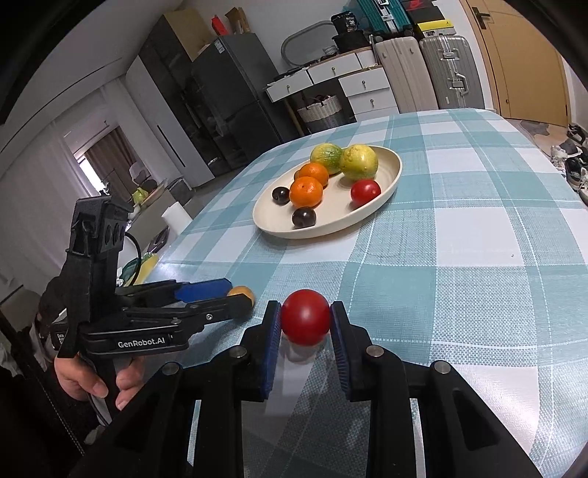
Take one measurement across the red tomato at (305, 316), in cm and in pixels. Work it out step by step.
Real size: about 3.2 cm
Edges: (305, 289), (305, 345)
Size in the image = 345 - 289 = 56 px
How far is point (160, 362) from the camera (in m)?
0.201
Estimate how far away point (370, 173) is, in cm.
24.8
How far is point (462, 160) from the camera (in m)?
0.224
